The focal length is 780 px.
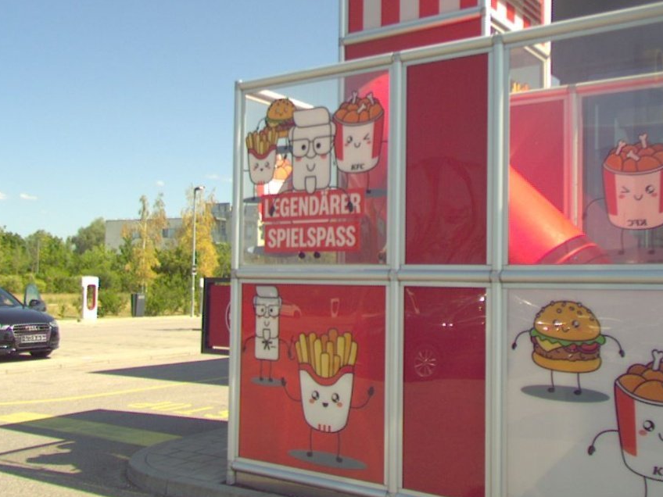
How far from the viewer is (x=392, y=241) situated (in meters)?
4.92

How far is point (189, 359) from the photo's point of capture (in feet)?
48.5

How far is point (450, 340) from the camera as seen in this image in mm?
4166

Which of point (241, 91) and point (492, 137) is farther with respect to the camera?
point (241, 91)

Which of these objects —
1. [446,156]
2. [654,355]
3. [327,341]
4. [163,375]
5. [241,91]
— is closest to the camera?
[654,355]

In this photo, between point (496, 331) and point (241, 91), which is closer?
point (496, 331)

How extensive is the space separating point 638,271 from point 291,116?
2.24 metres

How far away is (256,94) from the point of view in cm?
521

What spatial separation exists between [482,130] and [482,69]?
0.31 meters

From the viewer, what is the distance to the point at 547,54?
157 inches

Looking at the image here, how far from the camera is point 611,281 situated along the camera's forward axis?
144 inches

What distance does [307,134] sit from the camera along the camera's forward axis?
15.6ft

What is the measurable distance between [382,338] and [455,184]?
0.93 m

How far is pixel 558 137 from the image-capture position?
415cm

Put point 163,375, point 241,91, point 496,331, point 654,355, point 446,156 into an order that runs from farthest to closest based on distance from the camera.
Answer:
point 163,375, point 241,91, point 446,156, point 496,331, point 654,355

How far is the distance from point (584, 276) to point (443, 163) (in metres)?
0.96

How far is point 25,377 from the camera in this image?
1167 cm

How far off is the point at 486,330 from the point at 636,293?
759 millimetres

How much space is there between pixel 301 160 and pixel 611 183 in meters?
2.06

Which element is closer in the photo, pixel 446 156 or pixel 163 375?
pixel 446 156

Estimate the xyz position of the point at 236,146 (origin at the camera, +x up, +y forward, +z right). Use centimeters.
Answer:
(63, 497, -61)

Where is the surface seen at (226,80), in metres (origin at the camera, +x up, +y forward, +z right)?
(1.01, 4.82, -0.65)

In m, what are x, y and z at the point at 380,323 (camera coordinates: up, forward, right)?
(-0.41, 4.42, 0.28)
